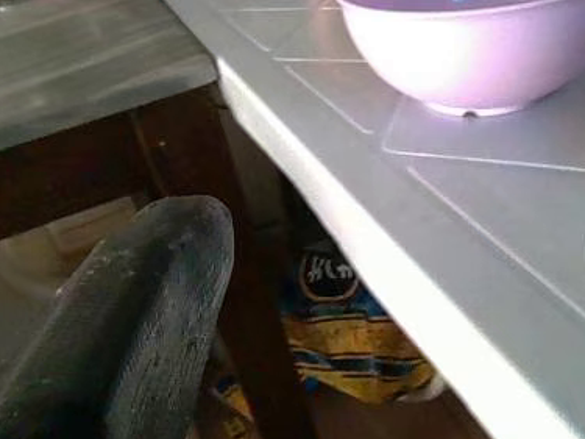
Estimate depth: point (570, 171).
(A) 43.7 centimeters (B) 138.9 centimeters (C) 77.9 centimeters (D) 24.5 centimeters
D
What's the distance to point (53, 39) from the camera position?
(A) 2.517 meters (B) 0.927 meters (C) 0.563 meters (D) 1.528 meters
C
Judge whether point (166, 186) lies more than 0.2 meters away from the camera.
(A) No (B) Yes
B
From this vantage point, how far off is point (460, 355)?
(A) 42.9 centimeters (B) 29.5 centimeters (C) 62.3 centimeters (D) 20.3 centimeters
D
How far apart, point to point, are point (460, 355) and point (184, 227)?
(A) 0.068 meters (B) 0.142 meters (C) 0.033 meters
B
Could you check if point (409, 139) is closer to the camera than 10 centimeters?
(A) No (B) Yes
A
